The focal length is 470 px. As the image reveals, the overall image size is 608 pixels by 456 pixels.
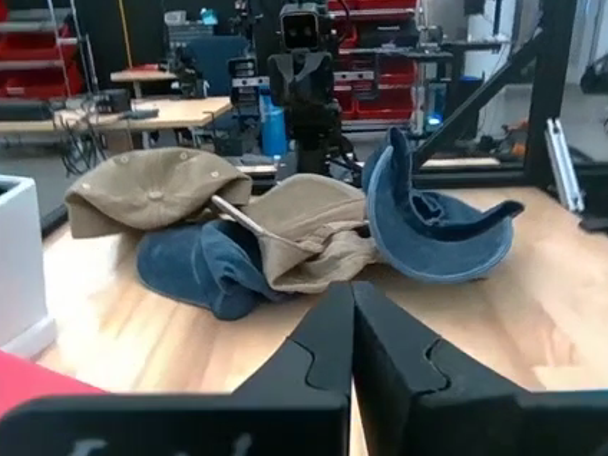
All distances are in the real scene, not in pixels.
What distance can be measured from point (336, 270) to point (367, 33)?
15.508 feet

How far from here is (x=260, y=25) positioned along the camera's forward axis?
1.966 ft

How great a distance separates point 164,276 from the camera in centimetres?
48.4

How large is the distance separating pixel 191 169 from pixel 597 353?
1.484 feet

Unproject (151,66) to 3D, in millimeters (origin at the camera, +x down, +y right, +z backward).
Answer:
(-1697, -1606, -4867)

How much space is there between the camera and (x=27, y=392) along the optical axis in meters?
0.285

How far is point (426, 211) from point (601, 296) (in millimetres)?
189

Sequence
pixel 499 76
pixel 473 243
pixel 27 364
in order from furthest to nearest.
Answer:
pixel 499 76 → pixel 473 243 → pixel 27 364

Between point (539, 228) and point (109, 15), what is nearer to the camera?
point (539, 228)

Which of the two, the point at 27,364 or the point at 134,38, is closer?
the point at 27,364

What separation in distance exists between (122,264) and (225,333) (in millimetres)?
207

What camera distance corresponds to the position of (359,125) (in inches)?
194.85

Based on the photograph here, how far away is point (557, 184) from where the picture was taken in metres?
0.727

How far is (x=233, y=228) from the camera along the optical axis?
481 millimetres

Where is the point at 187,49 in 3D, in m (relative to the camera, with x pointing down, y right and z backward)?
(-1.540, -1.008, -3.989)

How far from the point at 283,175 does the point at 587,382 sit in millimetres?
538

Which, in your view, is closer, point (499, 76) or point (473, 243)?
point (473, 243)

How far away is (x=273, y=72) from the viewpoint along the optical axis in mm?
541

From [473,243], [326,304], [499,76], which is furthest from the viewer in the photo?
[499,76]

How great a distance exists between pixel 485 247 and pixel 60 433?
463 mm

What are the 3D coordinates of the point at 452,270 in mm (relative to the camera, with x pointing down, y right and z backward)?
(39, 136, -424)

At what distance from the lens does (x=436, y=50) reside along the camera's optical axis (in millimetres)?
4390

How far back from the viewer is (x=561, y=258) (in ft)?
1.703
